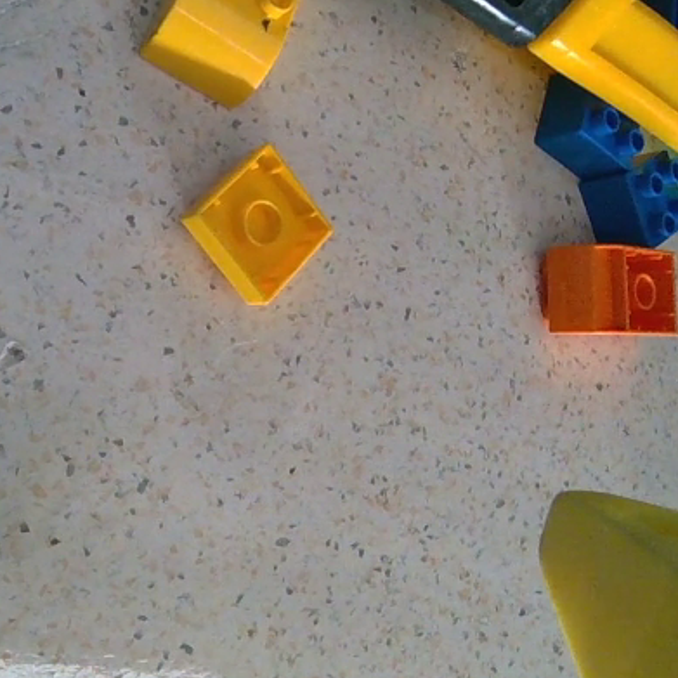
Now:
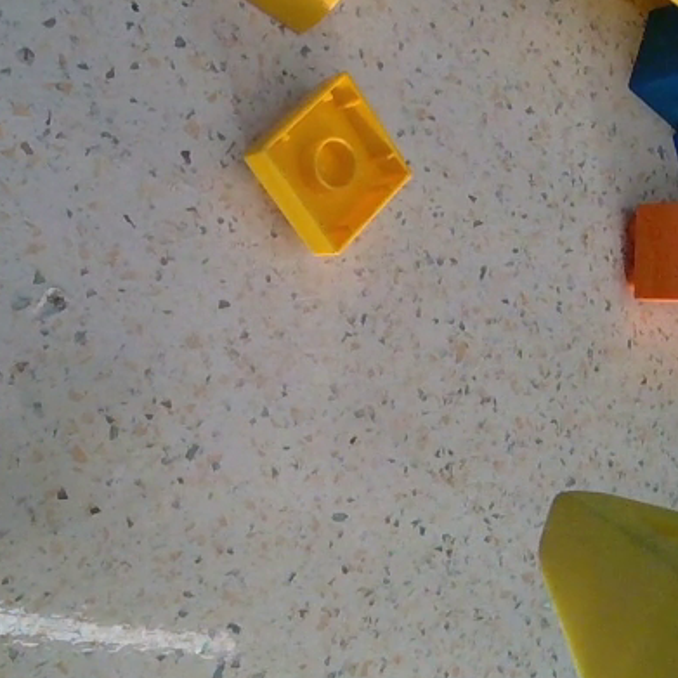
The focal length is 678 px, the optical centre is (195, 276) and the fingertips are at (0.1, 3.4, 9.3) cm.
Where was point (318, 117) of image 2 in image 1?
[247, 182]
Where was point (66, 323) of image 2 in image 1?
[25, 372]
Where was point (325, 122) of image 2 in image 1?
[254, 186]
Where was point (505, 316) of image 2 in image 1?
[430, 352]
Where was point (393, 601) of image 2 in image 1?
[337, 619]
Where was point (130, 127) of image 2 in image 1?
[80, 197]
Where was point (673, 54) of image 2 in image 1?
[568, 115]
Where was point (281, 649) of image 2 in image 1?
[232, 667]
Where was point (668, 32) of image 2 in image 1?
[560, 96]
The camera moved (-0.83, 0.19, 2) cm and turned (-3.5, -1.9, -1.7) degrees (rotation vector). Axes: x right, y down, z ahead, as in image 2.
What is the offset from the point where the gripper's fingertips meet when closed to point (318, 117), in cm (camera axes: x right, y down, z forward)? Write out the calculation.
Same point in image 1: (247, 182)
Lens distortion: small
Without the rotation = (247, 182) rotated by (3.5, 1.9, 1.7) degrees = (274, 141)
Parallax in x = 274 - 318 = -44 px
Pixels from centre = 274 - 195 = 79 px
Depth = (focal length * move right - pixels from centre * move ahead) / parallax = (678 * (-0.83) - 79 * 2) / (-44) = (-562.74 - 158) / (-44) = -720.74 / (-44) = 16.4 cm
Right of the camera = (x - centre x) * depth / focal length = (318 - 195) * 16.4 / 678 = 3.0 cm
Down from the camera = (y - centre y) * depth / focal length = (117 - 276) * 16.4 / 678 = -3.8 cm
From the fingertips = (right, down, depth) - fingertips = (3.0, -3.8, 16.4) - (0.1, 3.4, 9.3) = (2.9, -7.2, 7.1) cm
Between the fingers? no
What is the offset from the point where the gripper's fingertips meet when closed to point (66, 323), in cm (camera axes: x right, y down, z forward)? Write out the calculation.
Same point in image 1: (25, 372)
Lens distortion: small
Without the rotation = (25, 372) rotated by (3.5, 1.9, 1.7) degrees = (48, 325)
Parallax in x = 48 - 66 = -18 px
Pixels from centre = 48 - 195 = -147 px
Depth = (focal length * move right - pixels from centre * move ahead) / parallax = (678 * (-0.83) - (-147) * 2) / (-18) = (-562.74 - (-294)) / (-18) = -268.74 / (-18) = 14.9 cm
Right of the camera = (x - centre x) * depth / focal length = (66 - 195) * 14.9 / 678 = -2.8 cm
Down from the camera = (y - centre y) * depth / focal length = (323 - 276) * 14.9 / 678 = 1.0 cm
From the fingertips = (right, down, depth) - fingertips = (-2.8, 1.0, 14.9) - (0.1, 3.4, 9.3) = (-2.9, -2.4, 5.6) cm
Between the fingers? no
